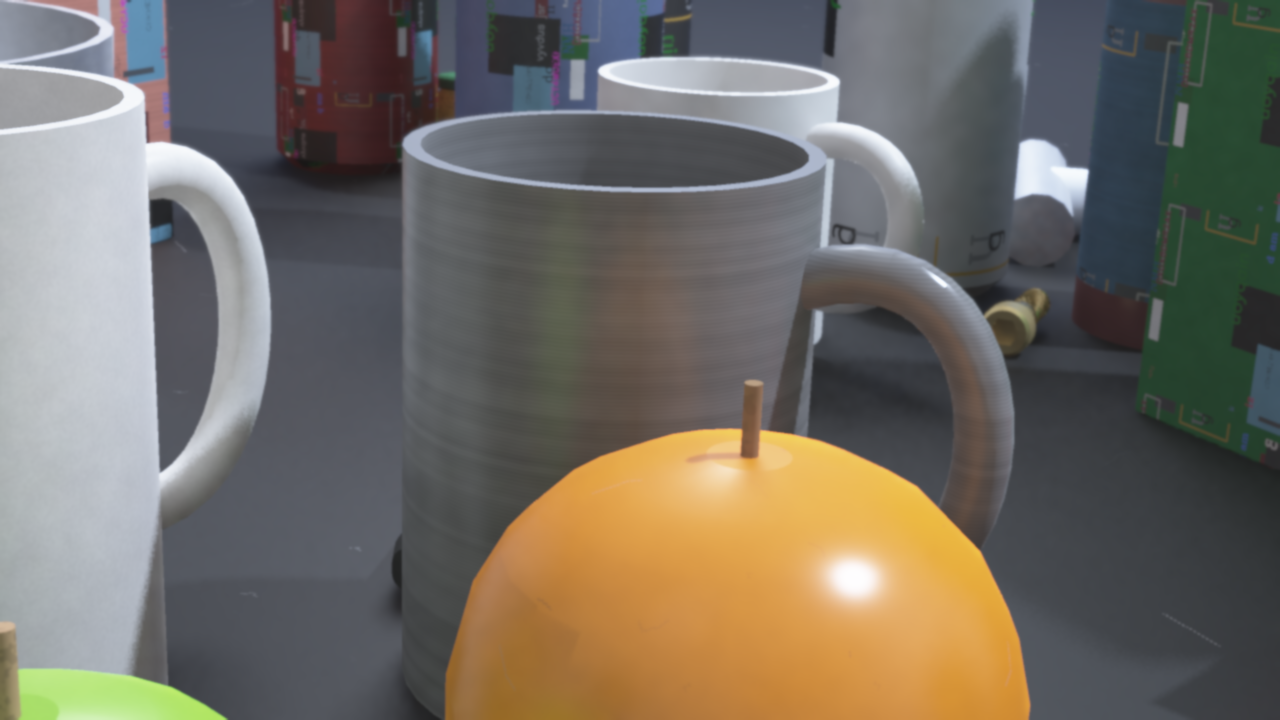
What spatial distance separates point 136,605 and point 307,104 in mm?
473

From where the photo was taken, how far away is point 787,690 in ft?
0.714

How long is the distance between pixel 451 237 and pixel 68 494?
0.072m

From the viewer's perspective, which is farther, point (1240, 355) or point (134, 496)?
point (1240, 355)

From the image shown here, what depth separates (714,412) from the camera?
0.300 m

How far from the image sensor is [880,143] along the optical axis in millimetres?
513

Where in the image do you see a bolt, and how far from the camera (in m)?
[1017,320], 0.545 m

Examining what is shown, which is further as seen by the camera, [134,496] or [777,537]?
[134,496]

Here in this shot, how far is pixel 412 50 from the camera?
0.754 m

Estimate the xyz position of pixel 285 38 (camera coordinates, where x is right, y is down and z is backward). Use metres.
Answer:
(-0.145, -0.132, -0.752)

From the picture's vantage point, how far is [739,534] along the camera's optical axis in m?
0.228

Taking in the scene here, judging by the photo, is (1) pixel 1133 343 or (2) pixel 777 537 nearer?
(2) pixel 777 537

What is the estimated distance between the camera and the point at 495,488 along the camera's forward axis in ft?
0.997

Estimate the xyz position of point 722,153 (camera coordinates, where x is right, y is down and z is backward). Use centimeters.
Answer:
(1.6, -3.9, -34.7)

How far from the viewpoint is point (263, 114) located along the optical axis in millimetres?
890

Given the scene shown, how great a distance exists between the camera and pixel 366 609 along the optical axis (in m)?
0.366

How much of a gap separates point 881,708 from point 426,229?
0.122 m

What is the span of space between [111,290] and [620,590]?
108 mm
